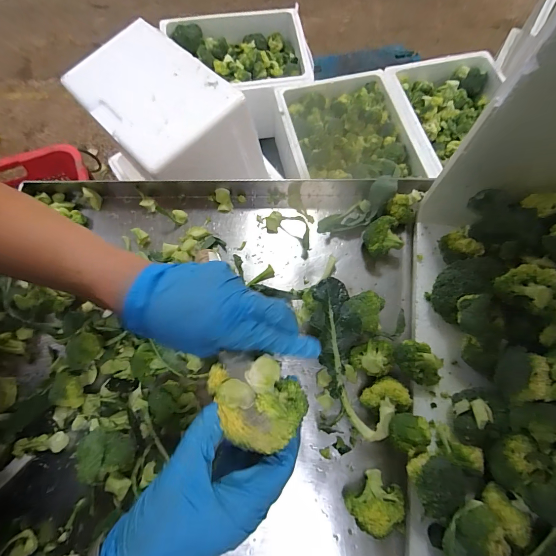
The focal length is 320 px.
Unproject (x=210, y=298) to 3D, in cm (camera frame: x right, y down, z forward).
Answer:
(-5.0, 1.5, 23.9)

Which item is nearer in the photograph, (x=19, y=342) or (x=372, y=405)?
(x=372, y=405)

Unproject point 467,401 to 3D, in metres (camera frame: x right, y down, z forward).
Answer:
(0.199, 0.130, 0.338)

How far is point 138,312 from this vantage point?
0.251m

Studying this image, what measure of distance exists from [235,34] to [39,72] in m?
1.120

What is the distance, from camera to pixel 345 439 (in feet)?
1.277

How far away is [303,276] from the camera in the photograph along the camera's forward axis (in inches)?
18.20

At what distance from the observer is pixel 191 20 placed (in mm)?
1245

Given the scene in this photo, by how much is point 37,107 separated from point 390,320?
1.907 m

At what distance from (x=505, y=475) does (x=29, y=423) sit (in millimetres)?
529

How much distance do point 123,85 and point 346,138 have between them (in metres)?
0.687

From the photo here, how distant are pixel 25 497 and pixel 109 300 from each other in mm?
297

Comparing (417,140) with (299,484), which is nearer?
(299,484)

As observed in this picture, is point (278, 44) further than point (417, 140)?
Yes

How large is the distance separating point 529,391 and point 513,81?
0.926 feet

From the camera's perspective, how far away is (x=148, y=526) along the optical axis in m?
0.187

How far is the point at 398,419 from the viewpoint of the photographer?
1.153 feet

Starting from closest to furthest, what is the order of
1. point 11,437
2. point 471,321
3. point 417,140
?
point 471,321, point 11,437, point 417,140

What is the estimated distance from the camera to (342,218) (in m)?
0.490

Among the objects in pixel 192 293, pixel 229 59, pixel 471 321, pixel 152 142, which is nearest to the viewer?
pixel 192 293

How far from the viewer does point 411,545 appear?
326mm

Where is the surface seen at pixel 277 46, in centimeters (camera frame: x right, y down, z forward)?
(-0.1, -92.9, 129.5)

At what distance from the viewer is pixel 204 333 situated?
235mm
